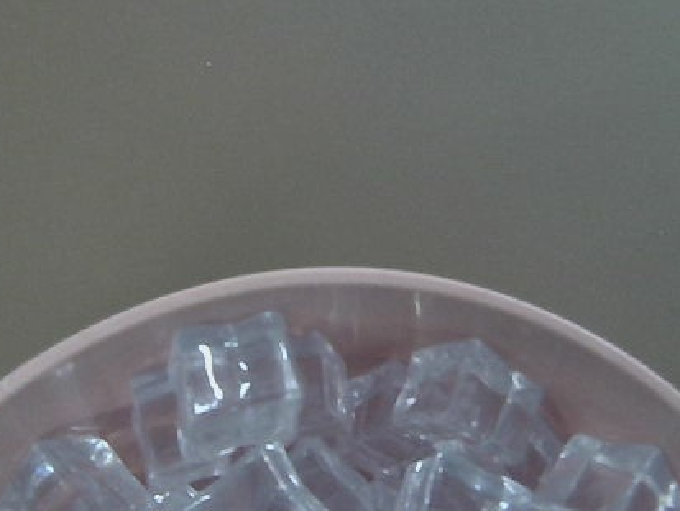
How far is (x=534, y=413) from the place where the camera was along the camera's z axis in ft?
0.567

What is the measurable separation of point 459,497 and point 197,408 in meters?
0.062

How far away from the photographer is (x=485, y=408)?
171 millimetres

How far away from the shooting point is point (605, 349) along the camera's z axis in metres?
0.149

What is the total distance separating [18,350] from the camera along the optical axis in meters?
0.232

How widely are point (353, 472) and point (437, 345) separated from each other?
0.114 feet

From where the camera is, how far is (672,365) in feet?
0.818

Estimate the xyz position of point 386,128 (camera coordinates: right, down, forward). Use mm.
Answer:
(16, -43, 260)

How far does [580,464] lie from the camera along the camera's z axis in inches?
6.78

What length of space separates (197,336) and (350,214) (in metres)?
0.105

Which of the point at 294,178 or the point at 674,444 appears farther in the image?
the point at 294,178

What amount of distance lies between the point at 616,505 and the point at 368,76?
0.160m

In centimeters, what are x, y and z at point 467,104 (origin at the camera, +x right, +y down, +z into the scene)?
(4.4, -5.3, 26.5)

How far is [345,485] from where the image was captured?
0.172 m

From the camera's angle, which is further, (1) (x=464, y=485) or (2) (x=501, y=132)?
(2) (x=501, y=132)

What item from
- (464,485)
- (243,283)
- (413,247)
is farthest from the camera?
(413,247)

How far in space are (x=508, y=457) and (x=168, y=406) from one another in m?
0.077

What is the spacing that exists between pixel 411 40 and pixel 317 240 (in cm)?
8.1

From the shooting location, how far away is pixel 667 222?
26.1 centimetres

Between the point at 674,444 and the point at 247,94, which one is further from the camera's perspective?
the point at 247,94

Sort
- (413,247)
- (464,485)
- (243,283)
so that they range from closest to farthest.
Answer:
(243,283)
(464,485)
(413,247)

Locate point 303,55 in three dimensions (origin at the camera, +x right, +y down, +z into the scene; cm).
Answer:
(-1.3, -6.9, 26.4)

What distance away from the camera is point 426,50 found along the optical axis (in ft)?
0.882
